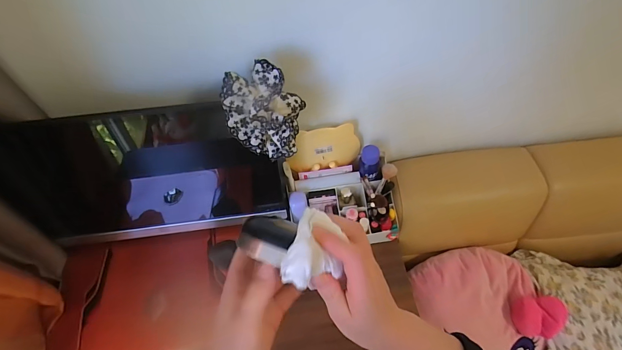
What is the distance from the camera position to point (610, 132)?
92.3 centimetres

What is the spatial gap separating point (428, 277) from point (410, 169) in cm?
36.4

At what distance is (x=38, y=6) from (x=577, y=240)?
4.440ft

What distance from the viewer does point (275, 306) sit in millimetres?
326

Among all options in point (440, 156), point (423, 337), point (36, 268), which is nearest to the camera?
point (423, 337)

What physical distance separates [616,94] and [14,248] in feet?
4.686

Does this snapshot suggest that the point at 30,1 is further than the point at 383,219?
No

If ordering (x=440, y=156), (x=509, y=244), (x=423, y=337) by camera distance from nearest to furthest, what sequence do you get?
(x=423, y=337)
(x=509, y=244)
(x=440, y=156)

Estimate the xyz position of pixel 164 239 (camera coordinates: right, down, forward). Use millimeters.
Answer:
(-306, 134, 694)

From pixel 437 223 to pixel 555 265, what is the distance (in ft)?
0.937

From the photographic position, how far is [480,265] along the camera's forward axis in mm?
740

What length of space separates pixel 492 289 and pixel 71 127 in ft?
3.111

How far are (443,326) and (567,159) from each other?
0.757 metres

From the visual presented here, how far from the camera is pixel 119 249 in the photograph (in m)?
0.690

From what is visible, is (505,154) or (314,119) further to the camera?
(505,154)

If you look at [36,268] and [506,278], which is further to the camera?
[506,278]

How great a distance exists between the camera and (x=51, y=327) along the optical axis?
2.037 ft

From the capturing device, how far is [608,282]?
0.746 metres

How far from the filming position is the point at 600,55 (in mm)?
939

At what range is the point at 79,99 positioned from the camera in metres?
0.558

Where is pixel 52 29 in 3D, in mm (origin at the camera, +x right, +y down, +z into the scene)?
(-381, -214, 490)

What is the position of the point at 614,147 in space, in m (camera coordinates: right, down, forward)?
(0.837, -0.076, 0.916)

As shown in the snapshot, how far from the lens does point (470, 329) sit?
2.235ft
